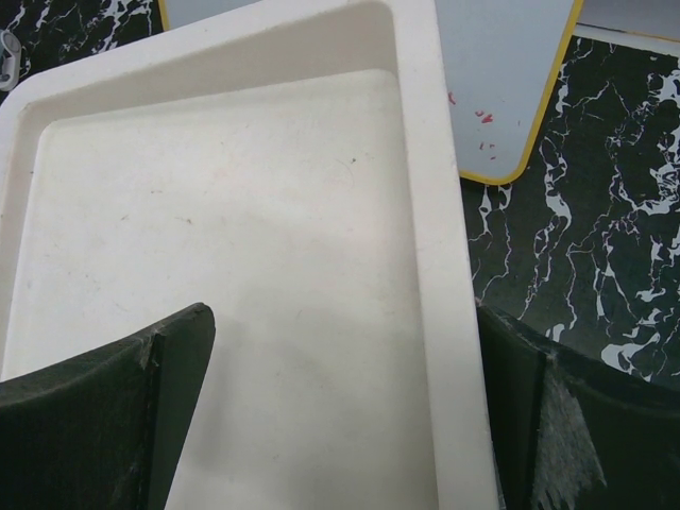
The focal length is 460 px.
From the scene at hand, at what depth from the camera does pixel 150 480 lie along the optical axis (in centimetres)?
10.8

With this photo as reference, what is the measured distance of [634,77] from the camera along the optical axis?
0.411 m

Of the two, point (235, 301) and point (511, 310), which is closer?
point (235, 301)

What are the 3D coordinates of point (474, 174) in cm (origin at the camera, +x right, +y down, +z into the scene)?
(11.5, -6.8, 38.8)

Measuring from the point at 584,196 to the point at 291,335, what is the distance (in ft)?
1.112

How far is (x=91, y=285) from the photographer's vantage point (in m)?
0.190

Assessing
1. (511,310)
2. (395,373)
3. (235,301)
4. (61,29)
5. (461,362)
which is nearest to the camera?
(461,362)

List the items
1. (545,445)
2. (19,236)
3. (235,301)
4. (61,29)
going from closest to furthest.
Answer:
(545,445) < (235,301) < (19,236) < (61,29)

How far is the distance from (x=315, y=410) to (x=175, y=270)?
0.250 ft

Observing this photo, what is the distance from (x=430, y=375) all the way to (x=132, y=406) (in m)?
0.070

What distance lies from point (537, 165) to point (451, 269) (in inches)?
13.20

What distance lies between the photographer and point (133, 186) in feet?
0.637

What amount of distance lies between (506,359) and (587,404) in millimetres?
40

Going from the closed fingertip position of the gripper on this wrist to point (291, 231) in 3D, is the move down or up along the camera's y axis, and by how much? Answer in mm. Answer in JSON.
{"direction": "up", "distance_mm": 28}

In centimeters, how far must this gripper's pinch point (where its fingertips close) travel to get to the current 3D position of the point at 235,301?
4.3

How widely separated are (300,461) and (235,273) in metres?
0.069

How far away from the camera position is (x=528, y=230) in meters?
0.396

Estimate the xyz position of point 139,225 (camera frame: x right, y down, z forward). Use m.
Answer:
(-0.080, -0.012, 0.189)

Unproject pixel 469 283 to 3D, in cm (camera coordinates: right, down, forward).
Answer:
(3.4, 0.7, 11.9)

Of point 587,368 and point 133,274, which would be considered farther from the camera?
point 133,274

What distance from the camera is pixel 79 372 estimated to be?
91mm

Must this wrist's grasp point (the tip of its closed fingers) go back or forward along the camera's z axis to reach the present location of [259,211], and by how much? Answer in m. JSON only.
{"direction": "forward", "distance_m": 0.024}

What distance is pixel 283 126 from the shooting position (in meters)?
0.178

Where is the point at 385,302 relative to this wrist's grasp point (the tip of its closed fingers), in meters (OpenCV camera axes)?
(0.015, -0.004, 0.001)

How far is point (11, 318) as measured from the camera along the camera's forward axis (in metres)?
0.198

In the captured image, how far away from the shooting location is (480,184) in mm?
415

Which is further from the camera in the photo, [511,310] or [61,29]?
[61,29]
